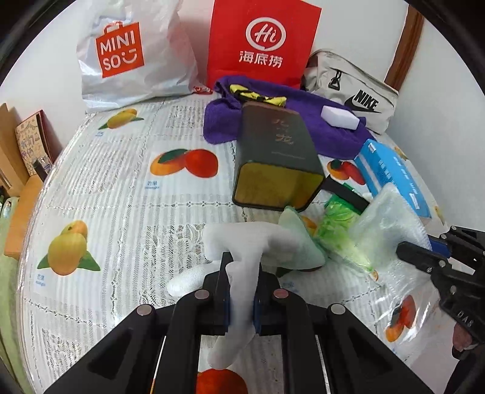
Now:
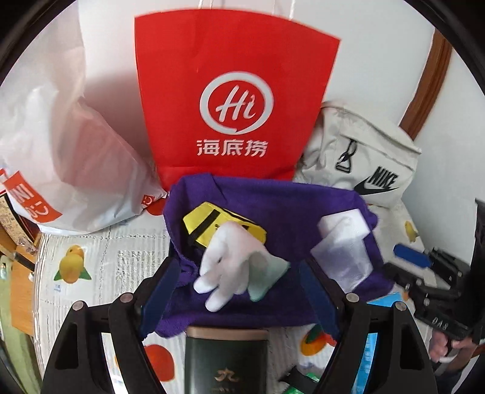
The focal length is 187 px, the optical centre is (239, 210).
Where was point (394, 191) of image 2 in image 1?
[377, 114]
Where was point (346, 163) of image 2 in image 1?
[336, 84]
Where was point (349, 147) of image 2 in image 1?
[336, 75]
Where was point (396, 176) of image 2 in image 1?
[377, 101]
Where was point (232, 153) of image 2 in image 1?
[260, 62]
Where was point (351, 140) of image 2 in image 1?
[337, 71]
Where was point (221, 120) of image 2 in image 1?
[256, 41]
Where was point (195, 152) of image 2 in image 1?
[238, 59]
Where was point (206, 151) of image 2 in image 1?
[245, 59]
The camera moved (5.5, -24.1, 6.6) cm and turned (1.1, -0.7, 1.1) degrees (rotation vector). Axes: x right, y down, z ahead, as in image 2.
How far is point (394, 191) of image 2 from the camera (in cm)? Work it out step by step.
Same point in image 1: (377, 114)
Lens distortion: too large to triangulate
Estimated depth: about 31.9 cm
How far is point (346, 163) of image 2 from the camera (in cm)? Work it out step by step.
Same point in image 1: (336, 84)
Lens distortion: too large to triangulate
Estimated depth: about 29.2 cm
